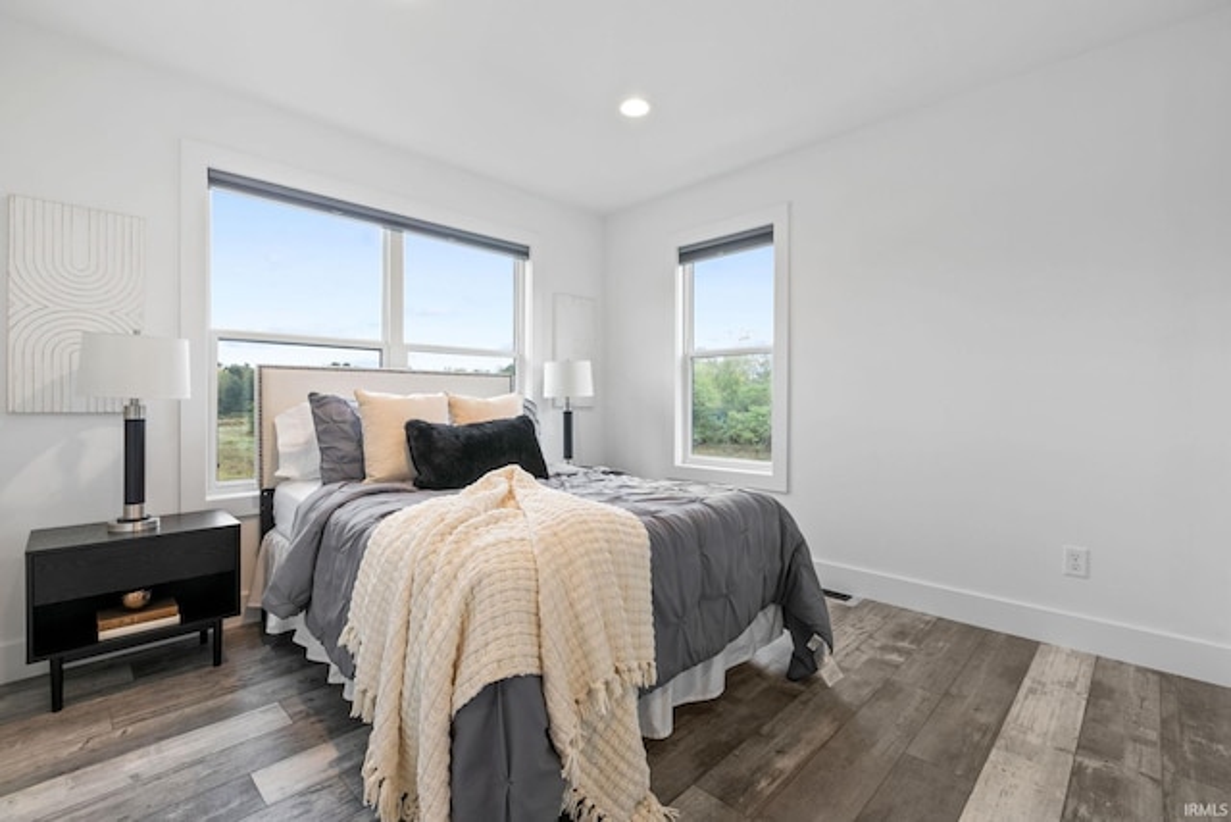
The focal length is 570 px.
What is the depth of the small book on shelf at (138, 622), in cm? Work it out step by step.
Endpoints: (97, 626), (179, 609)
Physical span ≈ 32.0 cm
Span in pixels = sqrt((179 - 97)^2 + (626 - 609)^2) = 84 px
Distance = focal length * physical span / span in pixels = 570 * 32.0 / 84 = 217.1 cm
